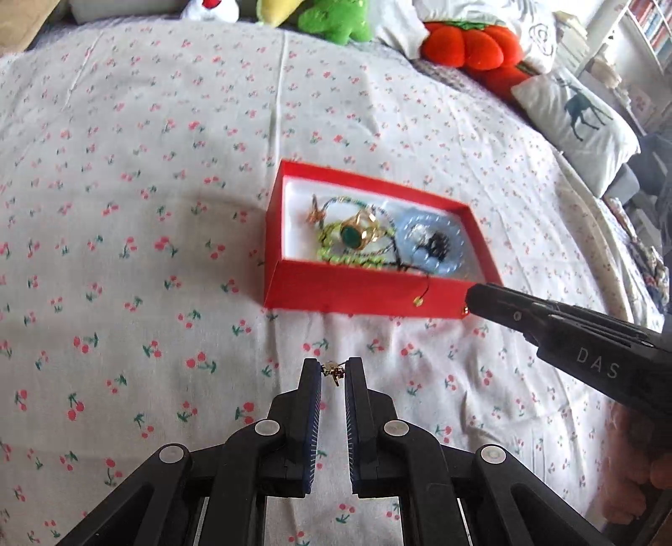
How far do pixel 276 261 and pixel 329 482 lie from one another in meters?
0.14

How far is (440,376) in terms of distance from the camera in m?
0.23

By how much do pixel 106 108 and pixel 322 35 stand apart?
0.47 m

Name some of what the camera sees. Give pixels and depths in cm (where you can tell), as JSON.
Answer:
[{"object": "shallow red cardboard box", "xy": [361, 294], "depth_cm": 20.8}, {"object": "cherry-print bedsheet", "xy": [147, 252], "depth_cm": 19.0}, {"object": "tiny gold earring", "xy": [333, 373]}, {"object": "green-stoned gold ring", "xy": [357, 235]}]

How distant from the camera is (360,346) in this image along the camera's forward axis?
22.2 centimetres

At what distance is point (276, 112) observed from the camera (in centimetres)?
32.1

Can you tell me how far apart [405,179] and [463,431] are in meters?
0.27

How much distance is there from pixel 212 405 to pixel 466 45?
3.109 ft

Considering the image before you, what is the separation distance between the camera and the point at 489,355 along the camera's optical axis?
0.25m

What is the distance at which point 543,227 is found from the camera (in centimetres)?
41.5

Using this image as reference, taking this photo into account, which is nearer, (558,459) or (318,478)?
(318,478)

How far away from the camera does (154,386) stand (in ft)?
0.51

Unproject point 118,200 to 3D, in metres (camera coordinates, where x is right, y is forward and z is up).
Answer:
(-0.178, 0.201, 0.067)

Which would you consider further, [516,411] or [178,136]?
[178,136]

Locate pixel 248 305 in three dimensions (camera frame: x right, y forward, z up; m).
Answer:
(-0.060, 0.204, -0.016)

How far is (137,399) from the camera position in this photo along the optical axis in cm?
14.7

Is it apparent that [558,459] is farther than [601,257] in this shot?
No

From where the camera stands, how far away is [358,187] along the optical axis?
0.24 m
